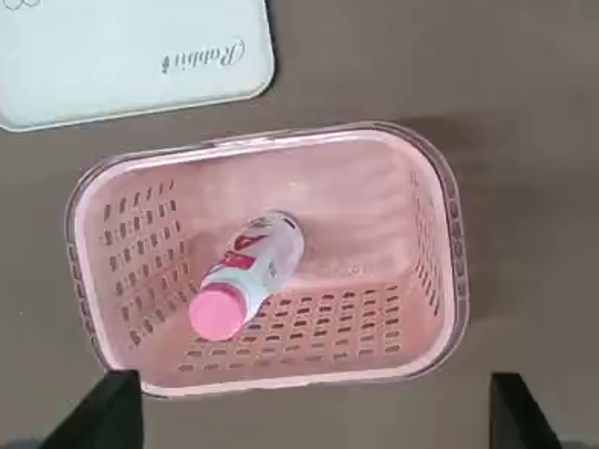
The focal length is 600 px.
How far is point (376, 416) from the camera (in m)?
0.648
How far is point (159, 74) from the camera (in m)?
0.595
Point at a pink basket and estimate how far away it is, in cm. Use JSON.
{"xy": [370, 309], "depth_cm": 55.9}
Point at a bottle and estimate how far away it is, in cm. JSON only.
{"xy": [262, 255], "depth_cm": 48.6}
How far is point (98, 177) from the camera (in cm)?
44.1
